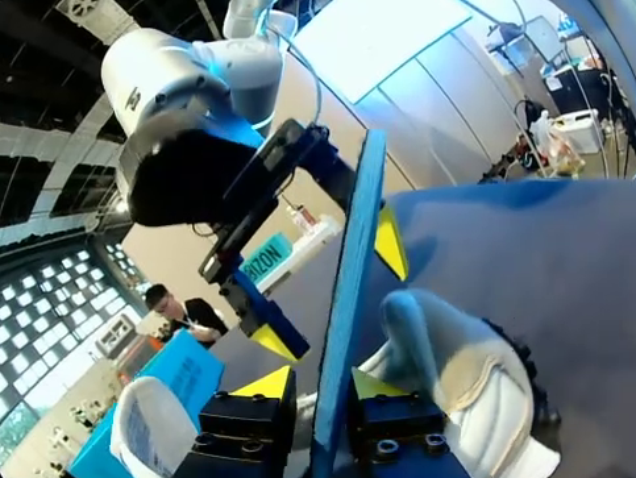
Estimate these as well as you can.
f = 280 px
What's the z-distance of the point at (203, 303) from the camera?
191.3 centimetres
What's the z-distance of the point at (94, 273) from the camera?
567.3 centimetres
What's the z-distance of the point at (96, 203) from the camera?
552.3 centimetres
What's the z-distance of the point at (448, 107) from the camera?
195.1 centimetres
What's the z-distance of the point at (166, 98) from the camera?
16.8 centimetres
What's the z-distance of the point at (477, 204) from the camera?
36.4 centimetres
